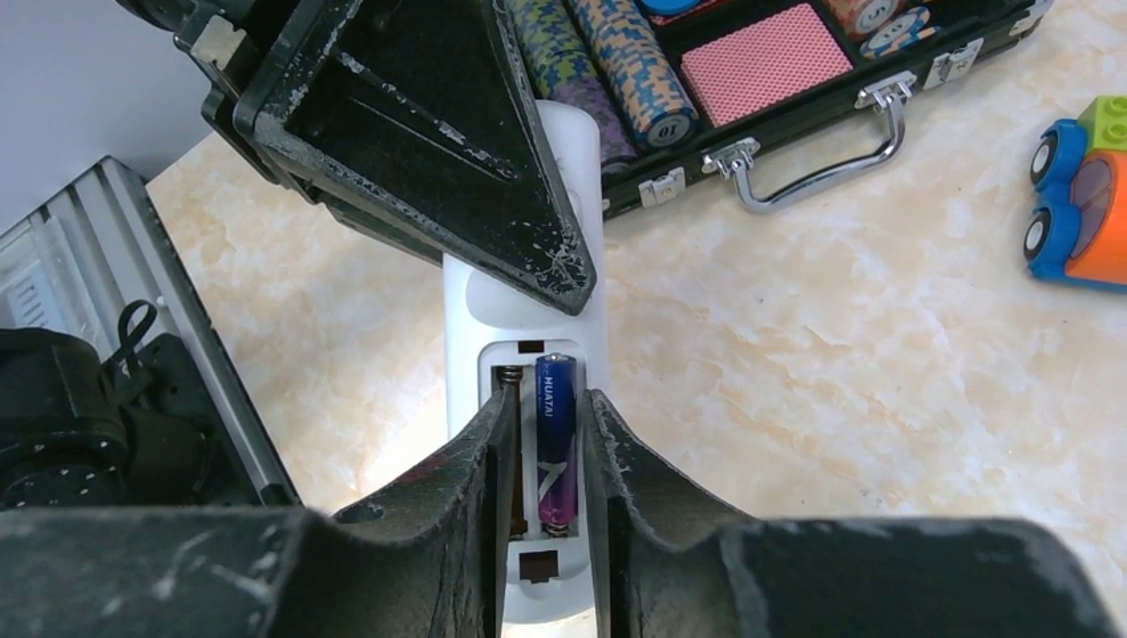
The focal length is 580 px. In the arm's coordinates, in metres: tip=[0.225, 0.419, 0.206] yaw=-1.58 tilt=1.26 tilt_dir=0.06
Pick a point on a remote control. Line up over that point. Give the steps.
Remote control: pixel (468, 346)
Spot straight below the gripper: (548, 402)
Error right in the picture ≈ -0.018 m
Error up in the picture ≈ 0.013 m
Picture right, in the arm's axes = (cos(yaw), sin(yaw)) = (cos(-1.58), sin(-1.58)) = (-0.009, -1.000)
Picture up, in the arm's axes = (-sin(yaw), cos(yaw)) = (1.000, -0.009)
Move = error right · picture right + error up · picture up = -0.018 · (-0.009, -1.000) + 0.013 · (1.000, -0.009) = (0.013, 0.018) m
New position = tip + move = (0.225, 0.419) + (0.013, 0.018) = (0.238, 0.437) m
Distance to move = √(0.013² + 0.018²) = 0.022 m
Lined up before moving (within 0.02 m)? 0.022 ≥ 0.02, so no
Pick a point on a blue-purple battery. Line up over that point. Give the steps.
Blue-purple battery: pixel (556, 439)
Spot straight below the gripper: (548, 402)
Error right in the picture ≈ 0.002 m
Error up in the picture ≈ -0.010 m
Picture right, in the arm's axes = (cos(yaw), sin(yaw)) = (cos(-1.58), sin(-1.58)) = (-0.009, -1.000)
Picture up, in the arm's axes = (-sin(yaw), cos(yaw)) = (1.000, -0.009)
Move = error right · picture right + error up · picture up = 0.002 · (-0.009, -1.000) + (-0.010) · (1.000, -0.009) = (-0.010, -0.002) m
New position = tip + move = (0.225, 0.419) + (-0.010, -0.002) = (0.215, 0.417) m
Distance to move = √((-0.010)² + (-0.002)²) = 0.010 m
Lined up before moving (within 0.02 m)? 0.010 < 0.02, so yes
